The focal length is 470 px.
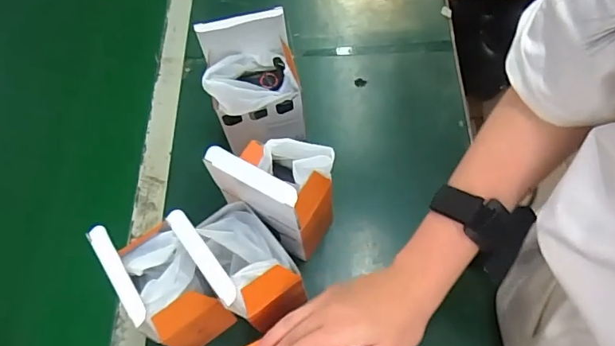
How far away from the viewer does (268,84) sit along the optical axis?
1.789 ft

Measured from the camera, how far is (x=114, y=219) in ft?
4.028

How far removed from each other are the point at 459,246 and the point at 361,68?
37.4cm

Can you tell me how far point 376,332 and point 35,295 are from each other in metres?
1.066

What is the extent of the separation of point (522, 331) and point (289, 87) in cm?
34.2

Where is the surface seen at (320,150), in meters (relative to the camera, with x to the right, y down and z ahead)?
(0.012, -0.021, 0.439)

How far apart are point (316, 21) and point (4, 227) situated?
2.903 feet

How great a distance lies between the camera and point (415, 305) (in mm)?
364

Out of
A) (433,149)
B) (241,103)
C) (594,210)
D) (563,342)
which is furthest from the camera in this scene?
(433,149)

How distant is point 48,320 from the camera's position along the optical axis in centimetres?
112.0

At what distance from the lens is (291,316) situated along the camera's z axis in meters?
0.388

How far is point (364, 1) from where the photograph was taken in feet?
2.418

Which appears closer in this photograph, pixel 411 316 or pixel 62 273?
pixel 411 316

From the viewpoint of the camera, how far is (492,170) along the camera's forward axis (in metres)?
0.364

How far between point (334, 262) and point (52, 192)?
0.885m

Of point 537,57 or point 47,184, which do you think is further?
point 47,184

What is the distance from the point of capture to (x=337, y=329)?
0.358 meters

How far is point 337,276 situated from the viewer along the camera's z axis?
0.545 meters

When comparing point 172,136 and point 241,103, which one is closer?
point 241,103

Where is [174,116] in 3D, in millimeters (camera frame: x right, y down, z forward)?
(-186, -80, 657)

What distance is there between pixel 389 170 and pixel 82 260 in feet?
2.959

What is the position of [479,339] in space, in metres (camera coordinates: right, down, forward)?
(0.200, 0.193, 0.545)

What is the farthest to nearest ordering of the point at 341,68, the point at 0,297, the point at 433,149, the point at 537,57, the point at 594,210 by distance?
1. the point at 0,297
2. the point at 341,68
3. the point at 433,149
4. the point at 537,57
5. the point at 594,210
